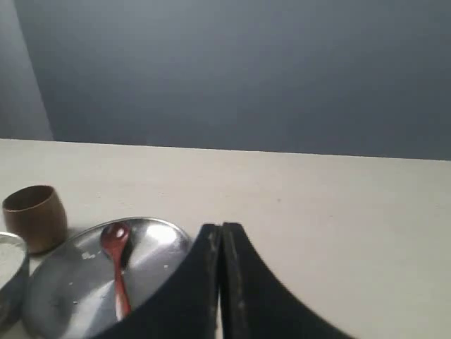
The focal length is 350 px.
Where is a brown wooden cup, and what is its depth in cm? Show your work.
Position in the image: (33, 210)
Edge pixels: (21, 189), (49, 248)
Size in pixels = sqrt((49 - 21)^2 + (248 - 189)^2) = 65 px
True size ≈ 9.4 cm
Depth = focal length * true size / size in pixels = 350 * 9.4 / 65 = 50.6 cm
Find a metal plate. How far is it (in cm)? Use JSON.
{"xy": [69, 301], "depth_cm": 40.9}
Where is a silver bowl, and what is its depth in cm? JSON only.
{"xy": [13, 289], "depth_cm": 36.1}
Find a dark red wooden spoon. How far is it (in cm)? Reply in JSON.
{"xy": [115, 234], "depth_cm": 48.5}
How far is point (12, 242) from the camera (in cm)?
42.6
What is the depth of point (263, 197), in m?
0.58
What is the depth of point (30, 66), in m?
1.08
